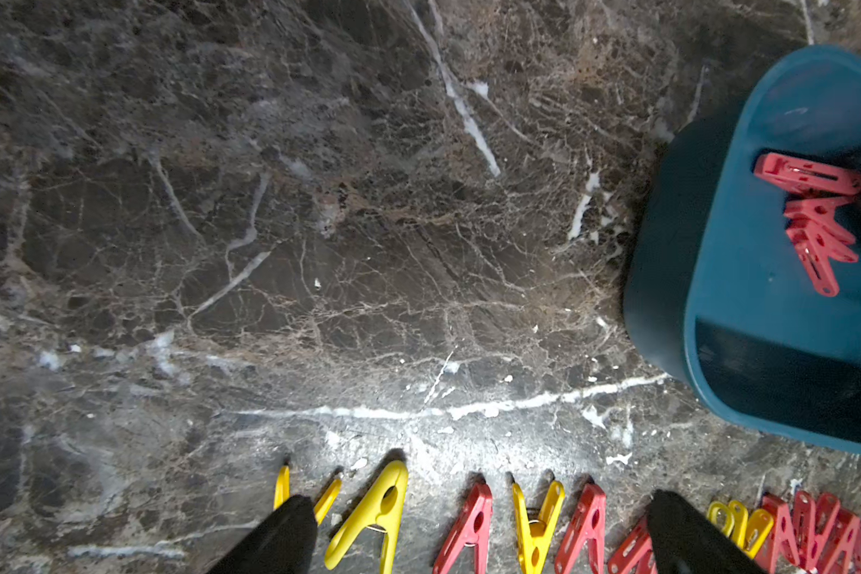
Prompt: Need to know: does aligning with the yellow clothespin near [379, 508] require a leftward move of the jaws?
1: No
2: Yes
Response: 2

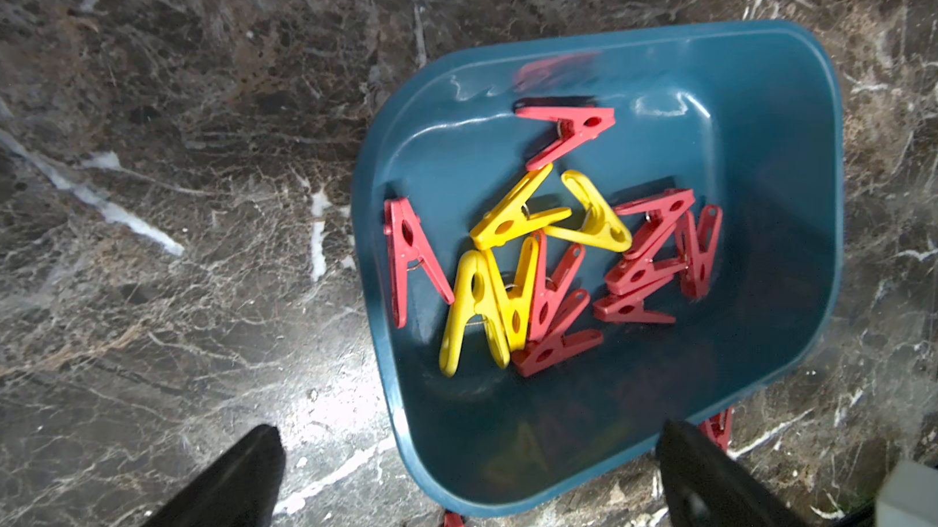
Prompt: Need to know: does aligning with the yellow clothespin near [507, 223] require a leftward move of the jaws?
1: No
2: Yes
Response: 1

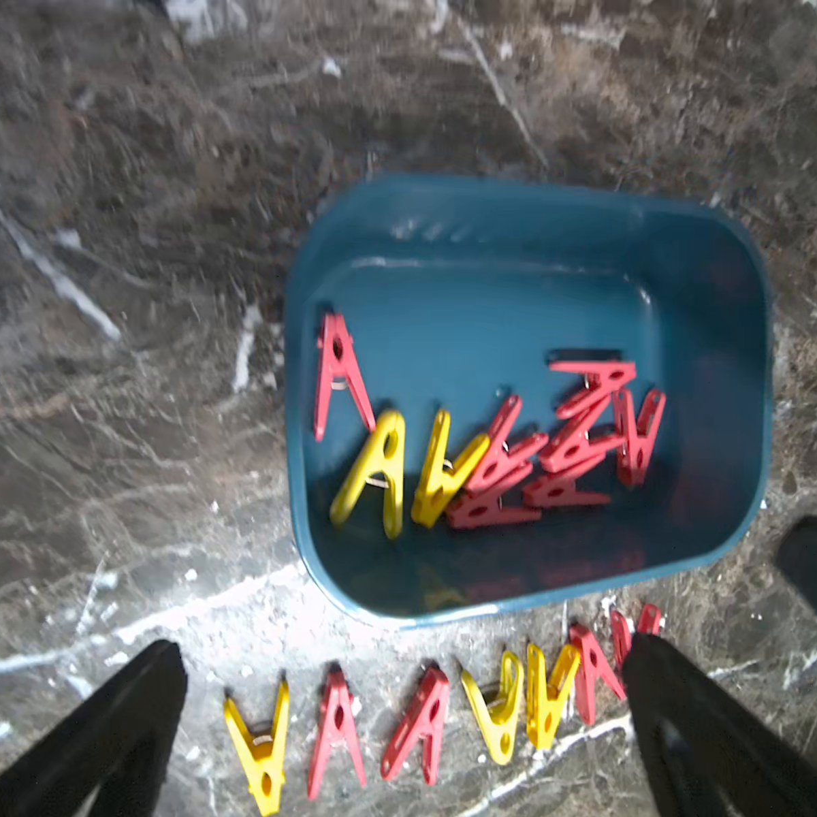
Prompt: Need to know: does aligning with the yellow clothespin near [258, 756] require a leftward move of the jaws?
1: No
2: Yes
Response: 2

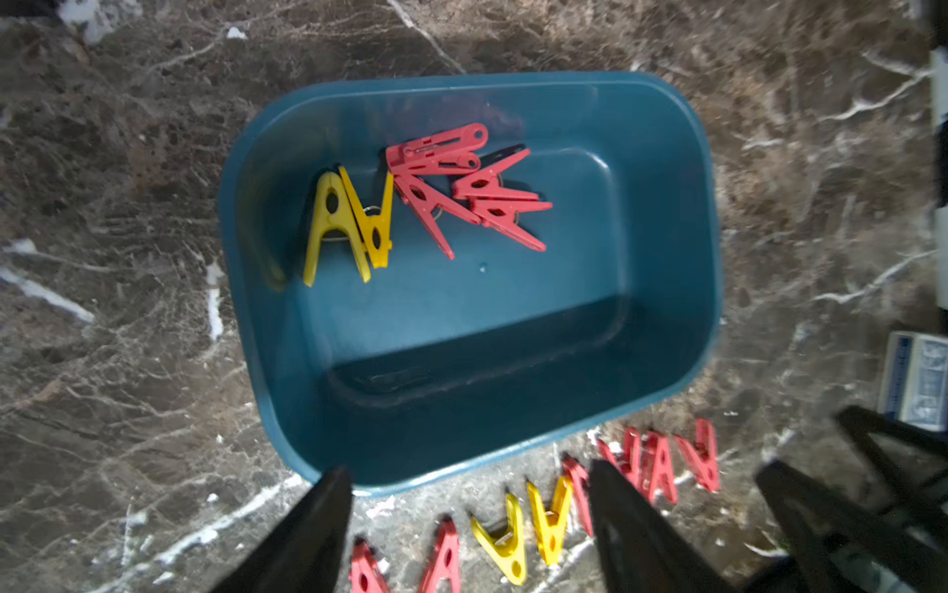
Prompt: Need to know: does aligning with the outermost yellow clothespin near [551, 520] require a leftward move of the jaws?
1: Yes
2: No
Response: 2

